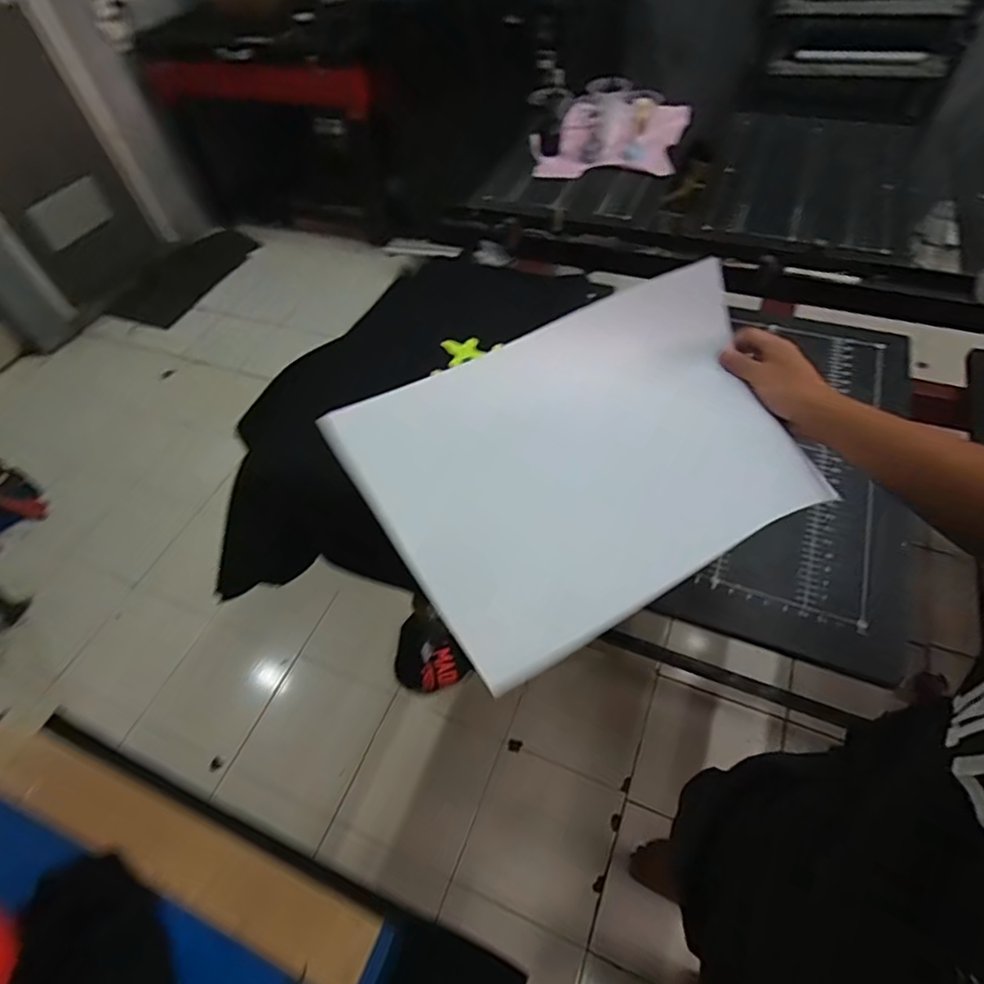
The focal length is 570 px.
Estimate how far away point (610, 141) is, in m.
1.310
